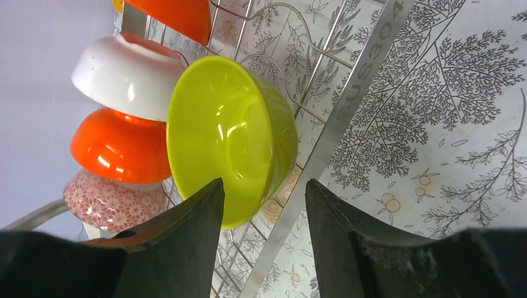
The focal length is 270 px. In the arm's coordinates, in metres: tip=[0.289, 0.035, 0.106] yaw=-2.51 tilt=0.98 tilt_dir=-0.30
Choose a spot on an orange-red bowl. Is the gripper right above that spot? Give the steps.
Orange-red bowl: at (117, 147)
Spot straight below the gripper: (275, 181)
Error right in the image ≈ -0.177 m
Error up in the image ≈ 0.008 m
Image right, in the arm's axes = (cos(yaw), sin(yaw)) = (cos(-2.51), sin(-2.51)) = (-0.807, -0.590)
Image up, in the arm's axes = (-sin(yaw), cos(yaw)) = (0.590, -0.807)
Move = error right × image right + error up × image up = -0.177 × (-0.807, -0.590) + 0.008 × (0.590, -0.807) = (0.148, 0.098) m
New position = tip + move = (0.289, 0.035) + (0.148, 0.098) = (0.437, 0.133) m
Length of the move = √(0.148² + 0.098²) = 0.178 m
Lined up (within 0.02 m)? 0.178 ≥ 0.02, so no
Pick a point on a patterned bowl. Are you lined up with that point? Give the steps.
Patterned bowl: at (114, 205)
Spot straight below the gripper: (275, 181)
Error right in the image ≈ -0.201 m
Error up in the image ≈ -0.055 m
Image right, in the arm's axes = (cos(yaw), sin(yaw)) = (cos(-2.51), sin(-2.51)) = (-0.807, -0.590)
Image up, in the arm's axes = (-sin(yaw), cos(yaw)) = (0.590, -0.807)
Move = error right × image right + error up × image up = -0.201 × (-0.807, -0.590) + (-0.055) × (0.590, -0.807) = (0.130, 0.163) m
New position = tip + move = (0.289, 0.035) + (0.130, 0.163) = (0.419, 0.198) m
Length of the move = √(0.130² + 0.163²) = 0.208 m
Lined up (within 0.02 m)? 0.208 ≥ 0.02, so no
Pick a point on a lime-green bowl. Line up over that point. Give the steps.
Lime-green bowl: at (233, 139)
Spot straight below the gripper: (275, 181)
Error right in the image ≈ -0.076 m
Error up in the image ≈ 0.017 m
Image right, in the arm's axes = (cos(yaw), sin(yaw)) = (cos(-2.51), sin(-2.51)) = (-0.807, -0.590)
Image up, in the arm's axes = (-sin(yaw), cos(yaw)) = (0.590, -0.807)
Move = error right × image right + error up × image up = -0.076 × (-0.807, -0.590) + 0.017 × (0.590, -0.807) = (0.071, 0.031) m
New position = tip + move = (0.289, 0.035) + (0.071, 0.031) = (0.360, 0.066) m
Length of the move = √(0.071² + 0.031²) = 0.077 m
Lined up before the move (within 0.02 m)? 0.077 ≥ 0.02, so no
